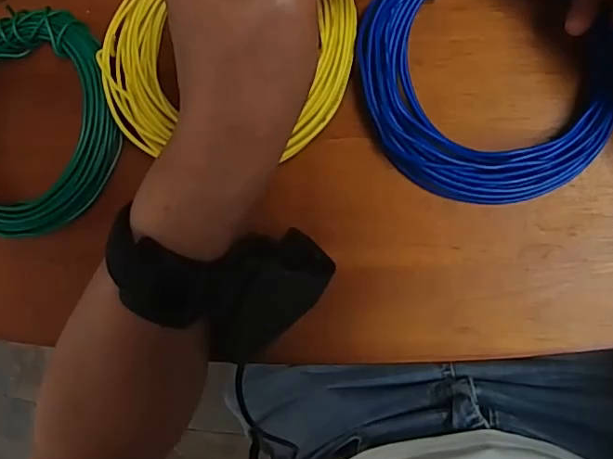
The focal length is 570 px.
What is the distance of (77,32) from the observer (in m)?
0.304

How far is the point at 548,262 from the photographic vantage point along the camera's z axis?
0.876ft

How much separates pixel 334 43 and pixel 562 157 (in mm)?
126

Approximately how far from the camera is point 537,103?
10.55 inches

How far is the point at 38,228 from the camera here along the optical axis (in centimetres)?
31.4

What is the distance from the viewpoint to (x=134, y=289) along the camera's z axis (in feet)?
0.747

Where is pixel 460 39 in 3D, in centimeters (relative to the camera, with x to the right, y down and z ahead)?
(7.9, -9.9, 27.8)

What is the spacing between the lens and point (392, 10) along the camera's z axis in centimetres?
26.6

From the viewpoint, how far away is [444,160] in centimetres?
25.7

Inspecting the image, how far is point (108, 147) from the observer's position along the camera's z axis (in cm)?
30.9

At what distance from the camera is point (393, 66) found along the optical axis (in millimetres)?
271

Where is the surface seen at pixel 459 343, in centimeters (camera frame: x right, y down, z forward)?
(7.5, 5.8, 27.6)

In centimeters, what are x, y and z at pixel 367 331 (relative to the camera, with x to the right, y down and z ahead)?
(3.0, 5.2, 28.7)
